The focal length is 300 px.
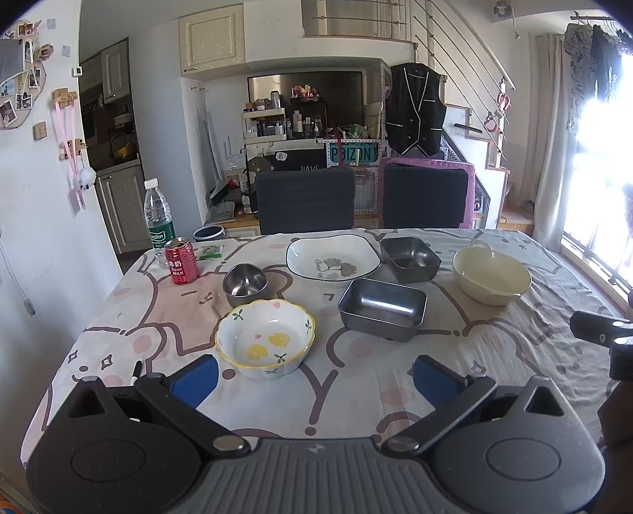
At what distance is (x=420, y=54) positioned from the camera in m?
1.550

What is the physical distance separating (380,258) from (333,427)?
41.7 cm

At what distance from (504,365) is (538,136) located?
10.373ft

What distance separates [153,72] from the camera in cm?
150.4

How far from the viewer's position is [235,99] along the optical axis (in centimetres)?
213.2

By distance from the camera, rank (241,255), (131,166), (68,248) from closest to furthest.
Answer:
(241,255), (68,248), (131,166)

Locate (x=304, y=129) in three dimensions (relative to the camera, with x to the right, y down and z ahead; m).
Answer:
(-0.083, -1.201, 2.004)

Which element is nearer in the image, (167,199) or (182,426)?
(182,426)

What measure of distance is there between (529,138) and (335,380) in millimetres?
3334

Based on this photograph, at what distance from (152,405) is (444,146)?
7.976 feet

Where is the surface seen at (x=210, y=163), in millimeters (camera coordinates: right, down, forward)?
(-947, -1115, 2363)

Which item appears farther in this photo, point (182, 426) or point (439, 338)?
point (439, 338)

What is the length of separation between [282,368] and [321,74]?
98.54 inches

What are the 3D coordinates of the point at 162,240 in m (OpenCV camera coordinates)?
(-0.368, -0.113, 0.634)

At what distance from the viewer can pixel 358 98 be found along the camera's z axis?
2.163 meters

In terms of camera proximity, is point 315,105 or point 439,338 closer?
point 439,338

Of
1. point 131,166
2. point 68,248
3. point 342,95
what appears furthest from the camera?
point 342,95

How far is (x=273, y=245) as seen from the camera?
2.468 ft

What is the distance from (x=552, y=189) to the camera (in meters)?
2.034

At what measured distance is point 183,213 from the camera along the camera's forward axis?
219.8cm

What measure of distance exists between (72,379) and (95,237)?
902 millimetres

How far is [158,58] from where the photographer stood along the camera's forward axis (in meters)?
1.446

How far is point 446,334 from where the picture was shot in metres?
0.456
